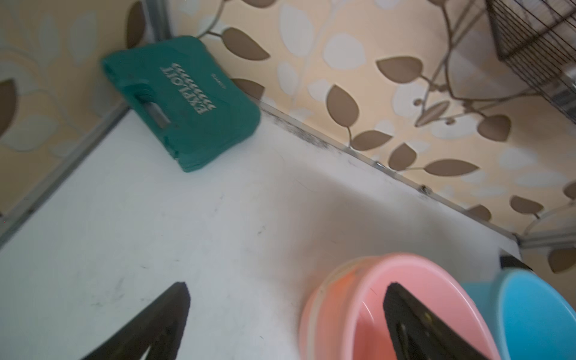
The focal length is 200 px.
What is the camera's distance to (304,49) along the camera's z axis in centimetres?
40.1

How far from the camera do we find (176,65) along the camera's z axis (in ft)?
1.303

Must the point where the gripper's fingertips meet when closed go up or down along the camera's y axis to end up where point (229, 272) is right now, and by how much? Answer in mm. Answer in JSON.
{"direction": "down", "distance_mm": 97}

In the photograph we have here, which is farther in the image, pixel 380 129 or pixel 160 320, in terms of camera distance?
pixel 380 129

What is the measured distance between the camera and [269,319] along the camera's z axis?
0.333 m

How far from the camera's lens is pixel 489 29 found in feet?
1.012

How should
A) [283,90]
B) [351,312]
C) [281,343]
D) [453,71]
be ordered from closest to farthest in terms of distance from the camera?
[351,312], [281,343], [453,71], [283,90]

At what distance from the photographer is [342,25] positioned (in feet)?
1.157

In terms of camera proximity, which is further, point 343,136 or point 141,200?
point 343,136

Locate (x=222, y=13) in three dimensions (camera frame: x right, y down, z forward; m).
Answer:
(-0.128, -0.304, 0.394)

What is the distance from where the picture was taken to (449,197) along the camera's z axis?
61.1cm

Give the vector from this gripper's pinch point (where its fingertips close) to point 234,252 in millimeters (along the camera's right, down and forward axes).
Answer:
(-93, 71, 259)

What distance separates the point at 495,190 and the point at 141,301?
83.0cm

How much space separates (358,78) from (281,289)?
1.360ft

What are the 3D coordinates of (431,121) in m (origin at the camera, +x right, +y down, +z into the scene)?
(0.319, -0.120, 0.445)

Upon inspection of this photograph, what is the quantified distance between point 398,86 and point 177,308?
1.568ft

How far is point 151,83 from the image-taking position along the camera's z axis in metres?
0.366

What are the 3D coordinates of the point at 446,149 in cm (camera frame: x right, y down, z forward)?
(38.8, -6.8, 48.9)

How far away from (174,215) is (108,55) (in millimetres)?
291

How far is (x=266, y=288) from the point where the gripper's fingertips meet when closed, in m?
0.286

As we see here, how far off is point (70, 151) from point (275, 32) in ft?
1.409

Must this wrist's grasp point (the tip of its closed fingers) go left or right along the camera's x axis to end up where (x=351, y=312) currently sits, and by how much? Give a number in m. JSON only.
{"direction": "right", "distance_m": 0.064}

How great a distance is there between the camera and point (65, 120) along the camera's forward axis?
333mm

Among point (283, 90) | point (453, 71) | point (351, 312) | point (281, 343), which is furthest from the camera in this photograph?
point (283, 90)

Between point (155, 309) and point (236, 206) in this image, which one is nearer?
point (155, 309)

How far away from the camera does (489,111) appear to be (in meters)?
0.397

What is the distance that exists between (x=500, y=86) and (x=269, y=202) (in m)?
0.467
